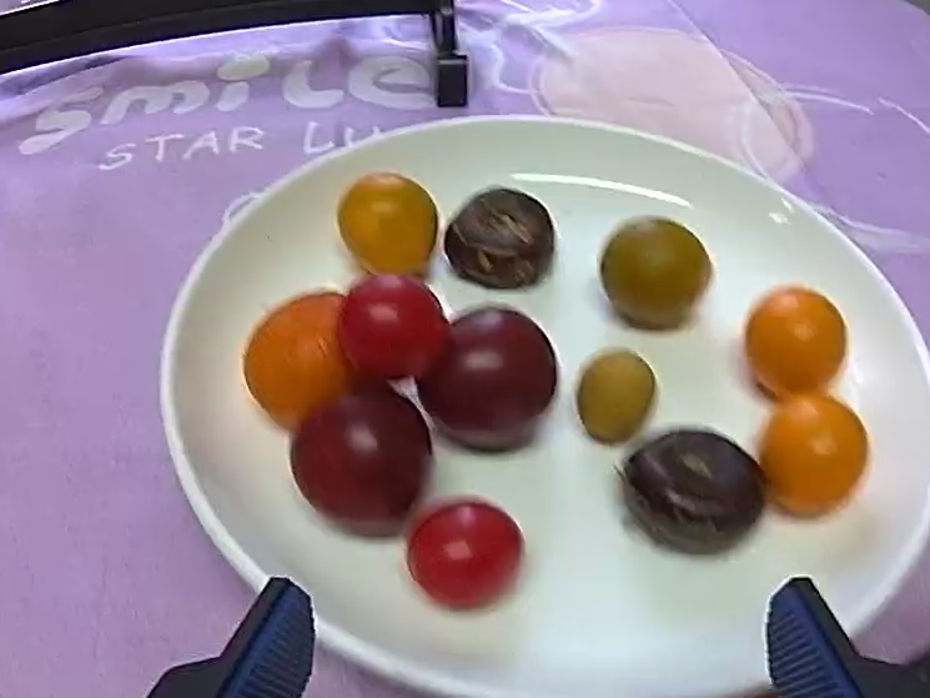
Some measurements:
Swinging the camera right or left: which one points it more away from the dark wrinkled fruit at (690,485)?
[A] left
[B] right
[A]
Working rightmost-first in the camera view, which should be grasped before the other, the dark wrinkled fruit at (690,485) or the dark purple tomato at (365,446)?
[A] the dark wrinkled fruit
[B] the dark purple tomato
[A]
In a largest-first ranking, would it be wrong to place the dark wrinkled fruit at (690,485) behind the white plate at (614,626)?
[A] yes
[B] no
[B]
If you need the longer item, which of the dark wrinkled fruit at (690,485) or the white plate at (614,626) should you not choose?
[A] the dark wrinkled fruit
[B] the white plate
[A]
Would a gripper entering from the right border of the photo reach the white plate at (614,626) sooner than one entering from the left border?
[A] no
[B] yes
[B]
If you were moving the white plate at (614,626) instead, would you move it right or left, as the camera sees it, to put it dead centre?
[A] left
[B] right
[A]
